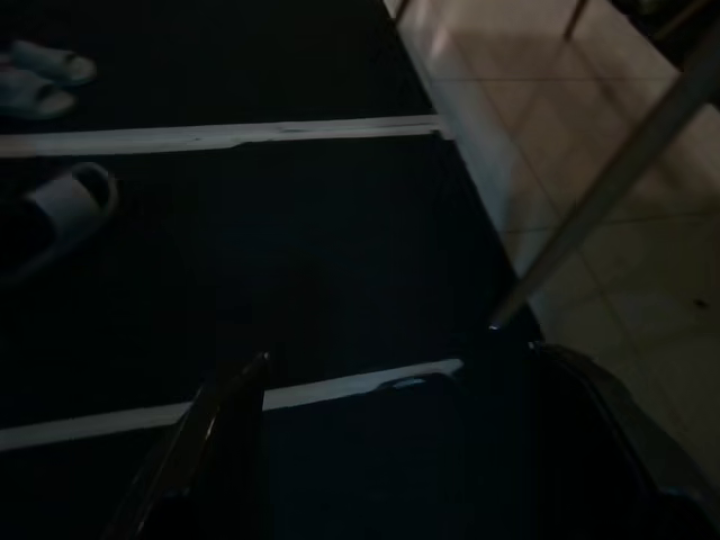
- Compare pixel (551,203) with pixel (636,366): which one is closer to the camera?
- Pixel (636,366).
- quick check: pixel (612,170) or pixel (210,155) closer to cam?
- Pixel (612,170).
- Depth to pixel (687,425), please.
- 86.2 centimetres.
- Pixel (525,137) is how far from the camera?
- 124.3 centimetres.
